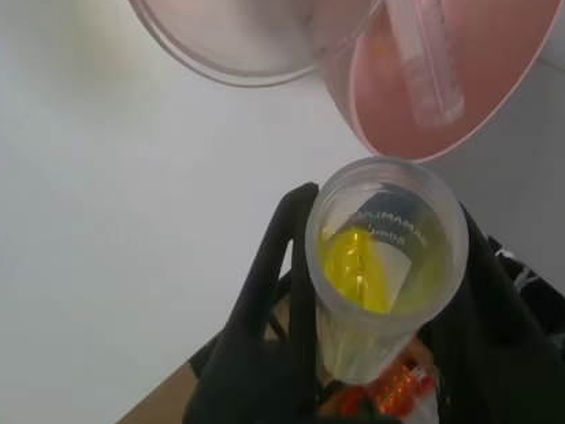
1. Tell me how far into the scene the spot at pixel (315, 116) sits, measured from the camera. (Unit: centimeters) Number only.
29.4
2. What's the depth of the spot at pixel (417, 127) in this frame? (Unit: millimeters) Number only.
265
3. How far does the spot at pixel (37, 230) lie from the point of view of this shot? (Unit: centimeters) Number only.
24.4
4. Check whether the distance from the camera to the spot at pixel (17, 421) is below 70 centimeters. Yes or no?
Yes
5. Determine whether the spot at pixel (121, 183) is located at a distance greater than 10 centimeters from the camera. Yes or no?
Yes
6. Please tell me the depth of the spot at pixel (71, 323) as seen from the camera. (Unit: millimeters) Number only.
300
